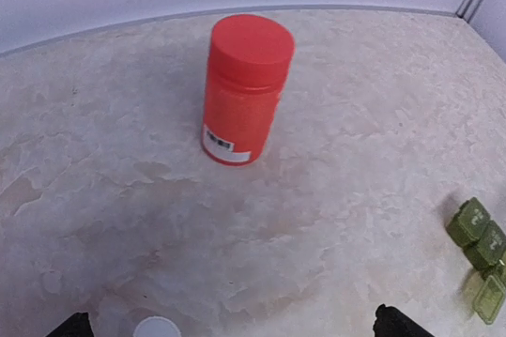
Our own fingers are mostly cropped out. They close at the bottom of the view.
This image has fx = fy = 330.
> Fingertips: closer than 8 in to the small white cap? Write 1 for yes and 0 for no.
1
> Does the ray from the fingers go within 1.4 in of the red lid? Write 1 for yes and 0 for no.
0
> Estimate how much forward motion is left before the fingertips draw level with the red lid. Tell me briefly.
About 5.2 in, forward only.
